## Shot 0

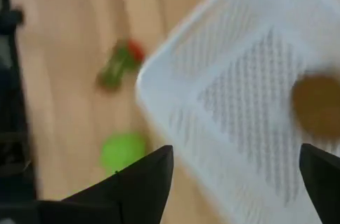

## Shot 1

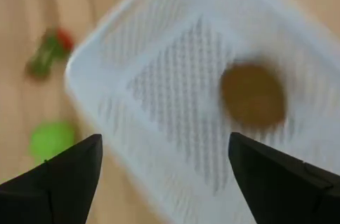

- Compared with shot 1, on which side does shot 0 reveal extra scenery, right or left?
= left
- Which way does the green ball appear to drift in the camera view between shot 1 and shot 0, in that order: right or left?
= right
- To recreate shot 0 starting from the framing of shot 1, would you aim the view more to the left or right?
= left
